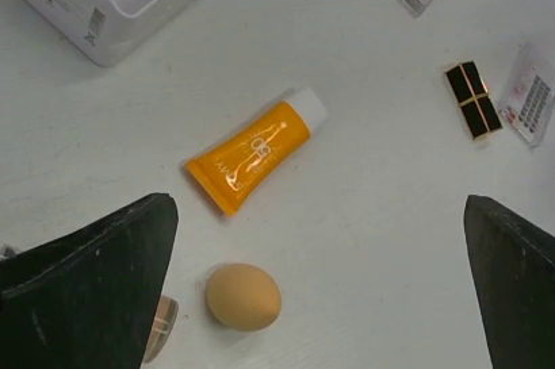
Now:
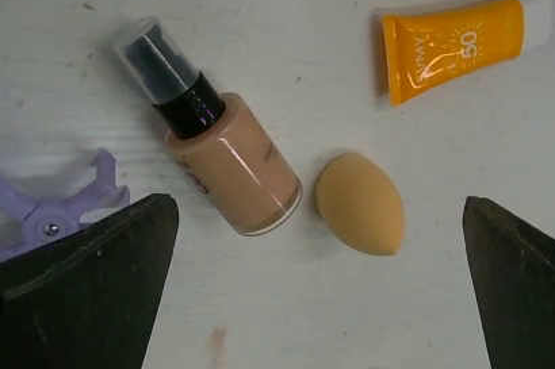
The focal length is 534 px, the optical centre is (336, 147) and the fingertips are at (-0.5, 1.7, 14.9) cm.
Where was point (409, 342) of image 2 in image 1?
out of view
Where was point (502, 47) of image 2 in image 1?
[292, 136]
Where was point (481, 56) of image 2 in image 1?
[276, 149]
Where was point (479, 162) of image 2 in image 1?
[343, 222]
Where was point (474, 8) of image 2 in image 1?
[254, 123]
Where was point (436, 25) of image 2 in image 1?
[227, 148]
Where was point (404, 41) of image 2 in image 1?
[209, 170]
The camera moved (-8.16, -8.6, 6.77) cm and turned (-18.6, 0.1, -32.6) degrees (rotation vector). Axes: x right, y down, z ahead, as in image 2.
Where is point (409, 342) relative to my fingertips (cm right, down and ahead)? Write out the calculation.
Match in image 1: out of view, so can't triangulate
Depth ≈ 35.2 cm
Right of the camera ≈ 4.9 cm
Down from the camera ≈ 13.0 cm
From the fingertips = (right, down, depth) − fingertips = (4.9, 13.0, 35.2) − (-0.5, 1.7, 14.9) = (5.4, 11.3, 20.3) cm
Between the fingers? no
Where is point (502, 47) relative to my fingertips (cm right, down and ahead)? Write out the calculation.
Match in image 1: (292, 136)
Lens distortion: small
Without the rotation = (292, 136) rotated by (18.6, -0.1, 32.6) degrees = (352, -60)
Disparity in x = 352 − 502 = -150 px
Pixels from centre = 352 − 336 = 16 px
Depth = (focal length × move right − pixels from centre × move ahead) / disparity = (534 × (-8.16) − 16 × 6.77) / (-150) = (-4357.44 − 108.32) / (-150) = -4465.76 / (-150) = 29.8 cm
Right of the camera = (x − centre x) × depth / focal length = (502 − 336) × 29.8 / 534 = 9.3 cm
Down from the camera = (y − centre y) × depth / focal length = (47 − 147) × 29.8 / 534 = -5.6 cm
From the fingertips = (right, down, depth) − fingertips = (9.3, -5.6, 29.8) − (-0.5, 1.7, 14.9) = (9.8, -7.3, 14.9) cm
Between the fingers? no
